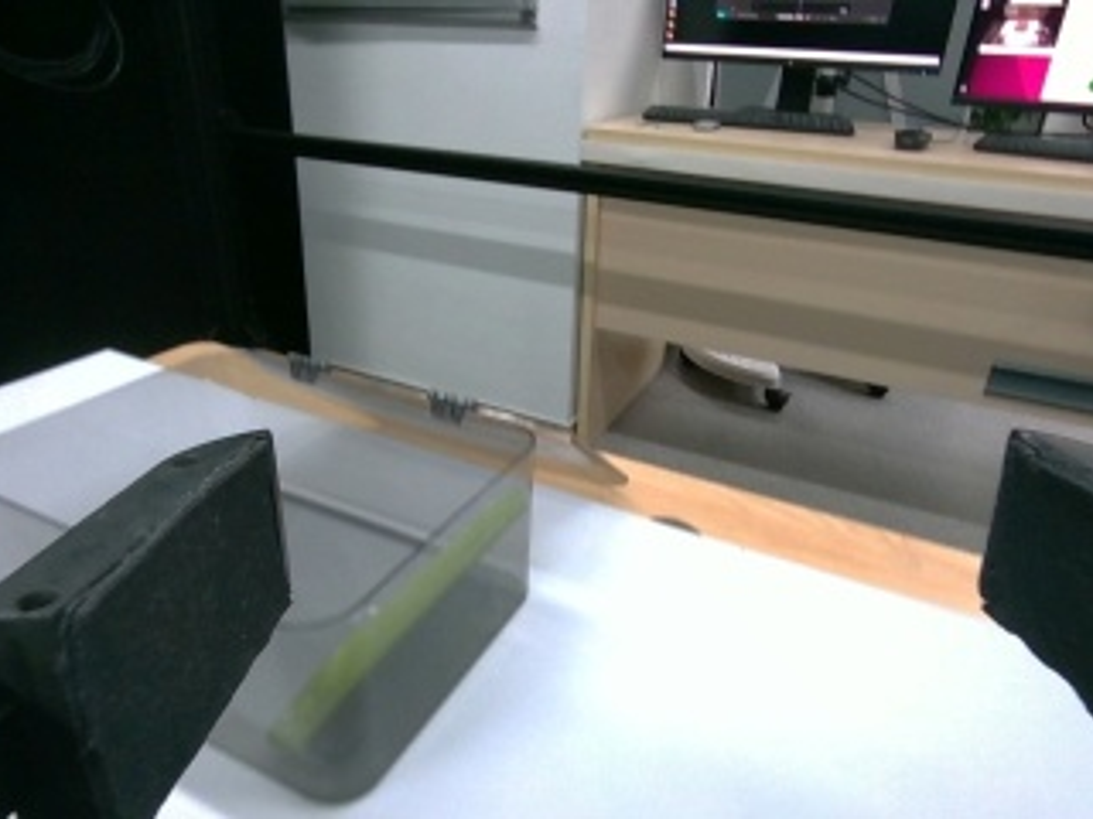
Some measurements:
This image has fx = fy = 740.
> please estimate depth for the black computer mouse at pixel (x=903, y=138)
129.5 cm
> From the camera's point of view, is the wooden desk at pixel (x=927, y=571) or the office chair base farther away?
the office chair base
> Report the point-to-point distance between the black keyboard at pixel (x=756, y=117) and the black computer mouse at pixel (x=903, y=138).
33.5 cm
